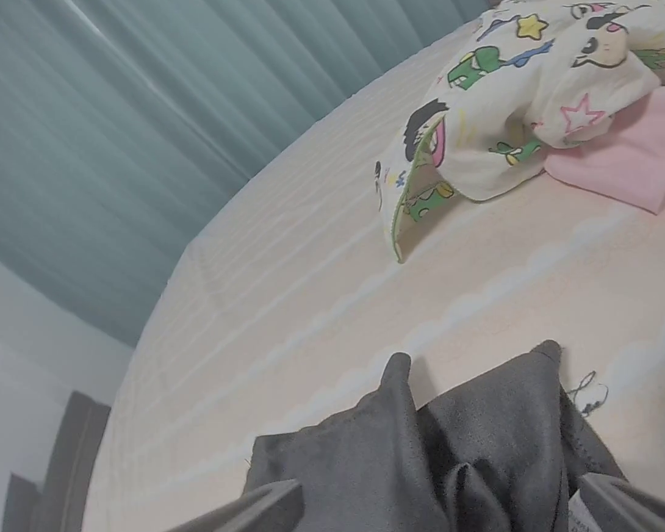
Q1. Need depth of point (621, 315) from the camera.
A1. 100 millimeters

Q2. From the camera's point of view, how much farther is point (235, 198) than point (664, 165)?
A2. 1067 millimeters

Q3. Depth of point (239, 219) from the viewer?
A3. 818 millimeters

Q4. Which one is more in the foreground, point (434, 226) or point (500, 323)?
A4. Point (500, 323)

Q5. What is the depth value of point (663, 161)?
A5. 108 millimeters

